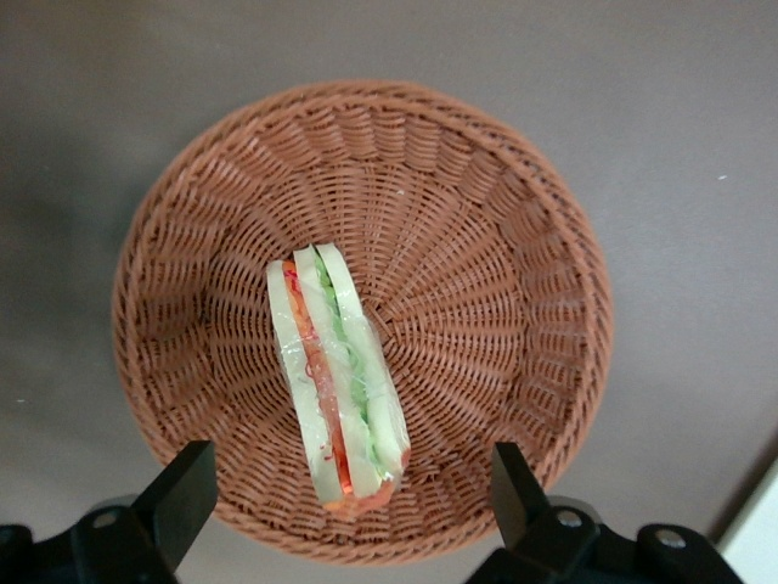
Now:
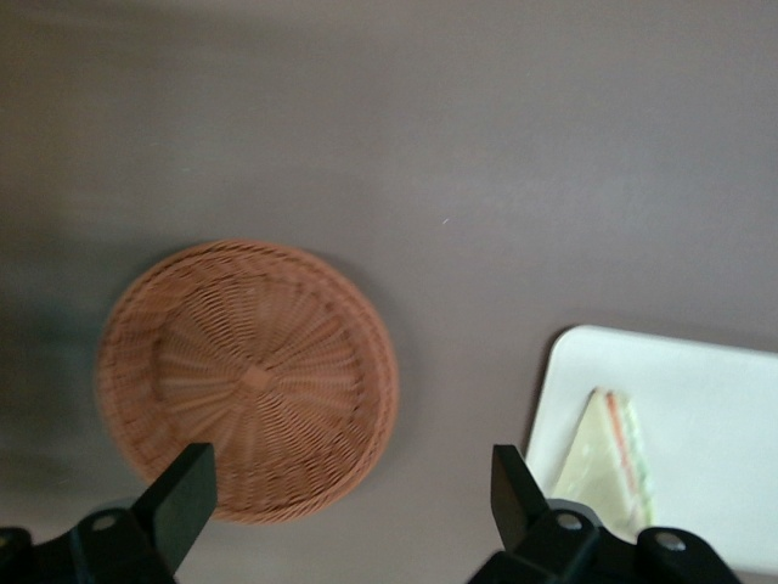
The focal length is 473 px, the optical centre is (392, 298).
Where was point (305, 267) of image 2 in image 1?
[529, 168]
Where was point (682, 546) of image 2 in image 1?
on the gripper
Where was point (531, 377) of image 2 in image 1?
[757, 449]
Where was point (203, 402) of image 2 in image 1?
[269, 342]
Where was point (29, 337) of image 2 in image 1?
[36, 167]
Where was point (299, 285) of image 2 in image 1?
[480, 201]
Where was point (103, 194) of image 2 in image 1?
out of view
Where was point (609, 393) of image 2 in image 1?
out of view
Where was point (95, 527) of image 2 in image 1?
on the gripper
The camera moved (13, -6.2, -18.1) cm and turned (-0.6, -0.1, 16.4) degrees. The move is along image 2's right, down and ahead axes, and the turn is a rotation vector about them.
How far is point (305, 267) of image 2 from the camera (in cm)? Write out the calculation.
Same point in image 1: (529, 168)
Lens distortion: small
Corrected for the turn = (529, 168) rotated by (0.6, 0.1, -16.4) degrees = (487, 129)
Disparity in x = 487 − 305 = 182 px
Pixels from centre = 487 − 392 = 95 px
Depth = (focal length × move right − pixels from centre × move ahead) / disparity = (473 × 13 − 95 × (-18.1)) / 182 = (6149 − (-1719.5)) / 182 = 7868.5 / 182 = 43.2 cm
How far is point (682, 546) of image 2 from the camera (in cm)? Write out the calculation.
Same point in image 1: it moves with the camera, so can't triangulate
Depth by eye ≈ 9.3 cm
